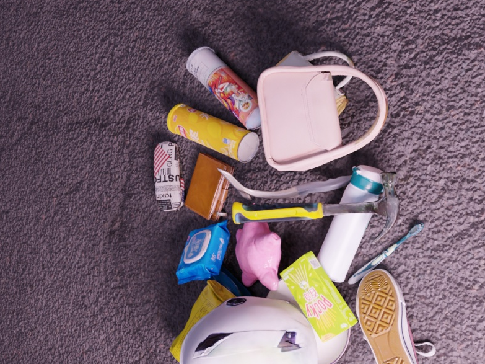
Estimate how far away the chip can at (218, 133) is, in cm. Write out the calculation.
Opposite edges: (168, 113), (257, 151)
Actual size parallel to the image plane: about 21.3 cm
Size in pixels = sqrt((257 - 168)^2 + (151 - 113)^2) = 97 px
Focal length: about 570 px
Depth = focal length * actual size / size in pixels = 570 * 21.3 / 97 = 125.2 cm
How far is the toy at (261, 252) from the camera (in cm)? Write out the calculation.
Opposite edges: (267, 222), (267, 288)
Actual size parallel to the image plane: about 13.4 cm
Size in pixels = 288 - 222 = 66 px
Depth = focal length * actual size / size in pixels = 570 * 13.4 / 66 = 115.7 cm
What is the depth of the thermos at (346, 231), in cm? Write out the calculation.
Opposite edges: (373, 167), (329, 278)
Actual size parallel to the image plane: about 22.5 cm
Size in pixels = sqrt((373 - 329)^2 + (278 - 167)^2) = 119 px
Depth = focal length * actual size / size in pixels = 570 * 22.5 / 119 = 107.8 cm
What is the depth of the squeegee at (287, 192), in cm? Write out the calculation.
Opposite edges: (218, 171), (351, 178)
Actual size parallel to the image plane: about 25.8 cm
Size in pixels = sqrt((351 - 218)^2 + (178 - 171)^2) = 133 px
Depth = focal length * actual size / size in pixels = 570 * 25.8 / 133 = 110.6 cm
